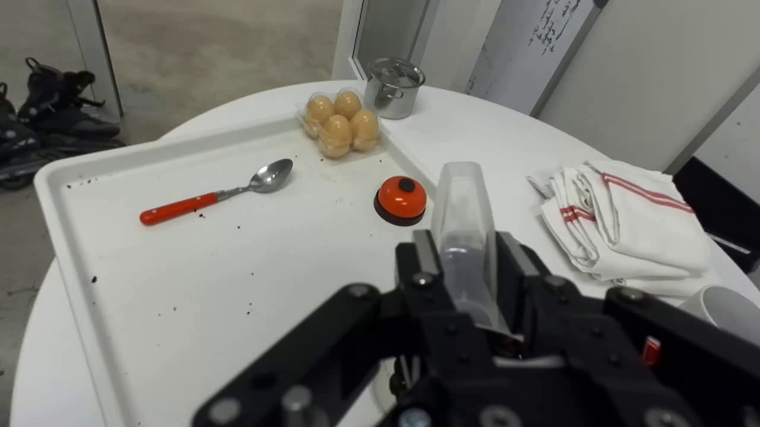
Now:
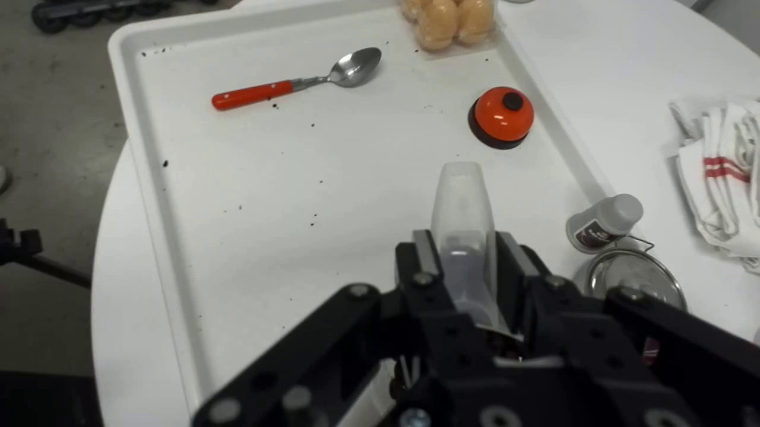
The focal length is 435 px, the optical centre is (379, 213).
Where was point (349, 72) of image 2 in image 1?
[267, 179]
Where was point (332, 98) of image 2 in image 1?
[254, 203]
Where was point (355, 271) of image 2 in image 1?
hidden
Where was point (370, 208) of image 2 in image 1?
[301, 289]
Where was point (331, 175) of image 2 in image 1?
[261, 266]
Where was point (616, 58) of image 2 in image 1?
[479, 150]
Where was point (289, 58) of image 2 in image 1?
[210, 176]
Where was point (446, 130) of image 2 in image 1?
[357, 216]
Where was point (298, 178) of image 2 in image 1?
[230, 273]
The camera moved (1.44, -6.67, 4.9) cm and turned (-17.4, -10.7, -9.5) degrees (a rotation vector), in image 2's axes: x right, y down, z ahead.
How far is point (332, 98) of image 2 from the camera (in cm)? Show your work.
In image 1: (254, 203)
Lens distortion: small
Corrected for the turn = (254, 203) rotated by (17.4, 10.7, 9.5) degrees = (348, 54)
Disparity in y = 54 - 98 = -44 px
Pixels from centre = 54 - 213 = -159 px
Depth = (focal length × move down - pixels from centre × move ahead) / disparity = (435 × (-6.67) - (-159) × 4.9) / (-44) = (-2901.45 - (-779.1)) / (-44) = -2122.35 / (-44) = 48.2 cm
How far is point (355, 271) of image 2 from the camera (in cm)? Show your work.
In image 1: hidden, so can't triangulate
Depth ≈ 41.4 cm
